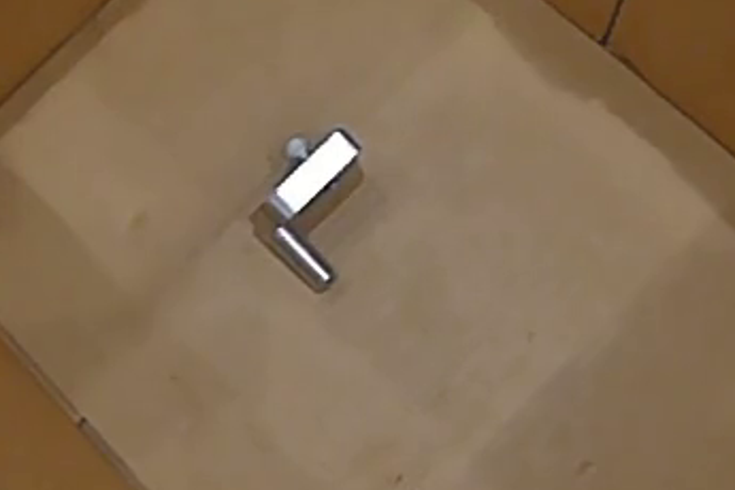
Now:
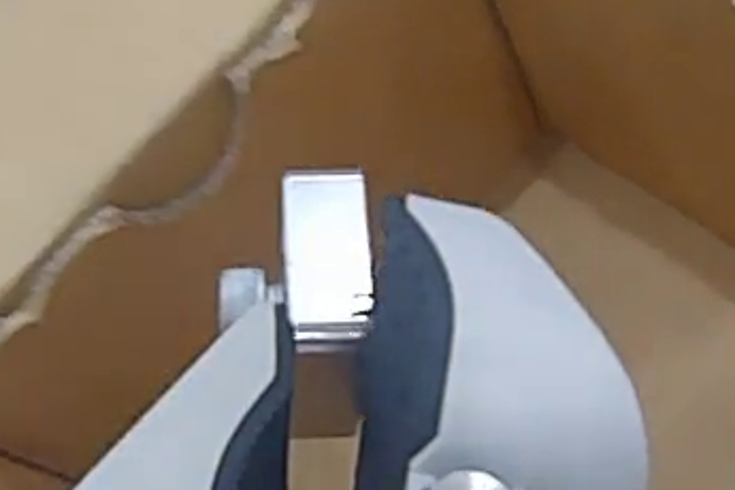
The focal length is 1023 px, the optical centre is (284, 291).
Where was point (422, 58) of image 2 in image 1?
out of view
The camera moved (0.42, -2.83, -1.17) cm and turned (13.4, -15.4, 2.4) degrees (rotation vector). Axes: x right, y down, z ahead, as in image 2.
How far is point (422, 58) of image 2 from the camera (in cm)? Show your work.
In image 1: out of view, so can't triangulate
Depth ≈ 33.4 cm
